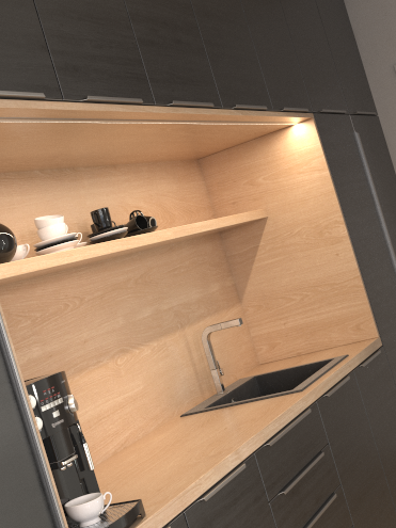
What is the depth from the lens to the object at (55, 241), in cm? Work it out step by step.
Edge pixels: (34, 247), (82, 234)
Actual size across the line of sight: about 15.6 cm
Apparent size = sqrt((82 - 34)^2 + (247 - 234)^2) = 50 px
Focal length: about 950 px
Depth = focal length * actual size / apparent size = 950 * 15.6 / 50 = 296.4 cm
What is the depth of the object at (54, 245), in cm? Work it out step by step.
Edge pixels: (34, 250), (79, 240)
Actual size across the line of sight: about 14.5 cm
Apparent size = sqrt((79 - 34)^2 + (250 - 240)^2) = 46 px
Depth = focal length * actual size / apparent size = 950 * 14.5 / 46 = 299.5 cm
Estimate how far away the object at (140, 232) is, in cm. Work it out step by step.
Edge pixels: (127, 231), (156, 227)
Actual size across the line of sight: about 11.0 cm
Apparent size = sqrt((156 - 127)^2 + (231 - 227)^2) = 29 px
Depth = focal length * actual size / apparent size = 950 * 11.0 / 29 = 360.3 cm
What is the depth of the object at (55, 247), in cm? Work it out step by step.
Edge pixels: (37, 254), (80, 241)
Actual size across the line of sight: about 14.2 cm
Apparent size = sqrt((80 - 37)^2 + (254 - 241)^2) = 45 px
Depth = focal length * actual size / apparent size = 950 * 14.2 / 45 = 299.8 cm
